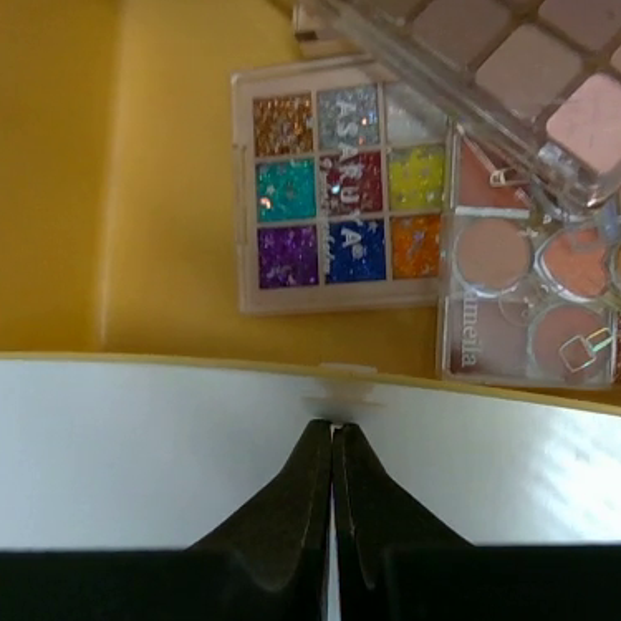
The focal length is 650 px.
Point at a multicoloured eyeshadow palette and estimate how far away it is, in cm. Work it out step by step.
Position in the image: (341, 151)
Opposite edges: (338, 58), (348, 308)
Apparent size = √((348 − 338)² + (308 − 58)²) = 250 px
Physical size ≈ 7.2 cm
Depth = focal length × physical size ÷ apparent size = 650 × 7.2 ÷ 250 = 18.7 cm
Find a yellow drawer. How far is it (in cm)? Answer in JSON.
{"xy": [91, 250], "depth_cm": 19.9}
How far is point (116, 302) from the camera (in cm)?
20.3
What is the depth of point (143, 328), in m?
0.201
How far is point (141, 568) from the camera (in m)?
0.034
